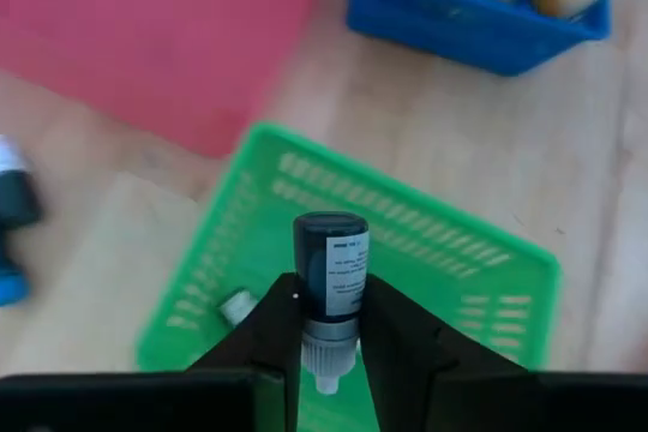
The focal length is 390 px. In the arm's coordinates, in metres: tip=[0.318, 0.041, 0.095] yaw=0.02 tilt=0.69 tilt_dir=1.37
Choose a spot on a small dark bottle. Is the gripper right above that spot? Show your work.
Small dark bottle: at (330, 270)
Going straight down, the gripper lands at: (327, 287)
Offset right in the image ≈ -0.004 m
Offset up in the image ≈ 0.001 m
Image right, in the arm's axes = (cos(yaw), sin(yaw)) = (cos(0.02), sin(0.02)) = (1.000, 0.020)
Image up, in the arm's axes = (-sin(yaw), cos(yaw)) = (-0.020, 1.000)
Move = offset right × image right + offset up × image up = -0.004 × (1.000, 0.020) + 0.001 × (-0.020, 1.000) = (-0.004, 0.001) m
New position = tip + move = (0.318, 0.041) + (-0.004, 0.001) = (0.314, 0.042) m
Distance to move = √((-0.004)² + 0.001²) = 0.004 m
Lined up (within 0.02 m)? 0.004 < 0.02, so yes
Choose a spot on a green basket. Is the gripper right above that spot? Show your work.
Green basket: at (480, 270)
Going straight down, the gripper lands at: (327, 287)
Offset right in the image ≈ 0.102 m
Offset up in the image ≈ 0.021 m
Image right, in the arm's axes = (cos(yaw), sin(yaw)) = (cos(0.02), sin(0.02)) = (1.000, 0.020)
Image up, in the arm's axes = (-sin(yaw), cos(yaw)) = (-0.020, 1.000)
Move = offset right × image right + offset up × image up = 0.102 × (1.000, 0.020) + 0.021 × (-0.020, 1.000) = (0.102, 0.023) m
New position = tip + move = (0.318, 0.041) + (0.102, 0.023) = (0.420, 0.064) m
Distance to move = √(0.102² + 0.023²) = 0.105 m
Lined up (within 0.02 m)? 0.105 ≥ 0.02, so no
